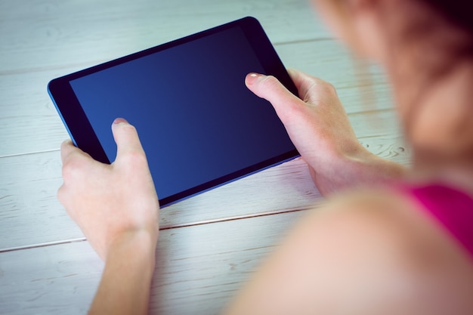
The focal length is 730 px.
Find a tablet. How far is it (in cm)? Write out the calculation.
Location: (183, 108)
Opposite edges: (57, 108), (295, 92)
Apparent size = √((295 - 57)² + (108 - 92)²) = 239 px
Actual size ≈ 20.0 cm
Distance = focal length × actual size / apparent size = 730 × 20.0 / 239 = 61.1 cm
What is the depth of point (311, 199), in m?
0.628
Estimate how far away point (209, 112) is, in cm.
61.2
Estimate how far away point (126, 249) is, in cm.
54.7
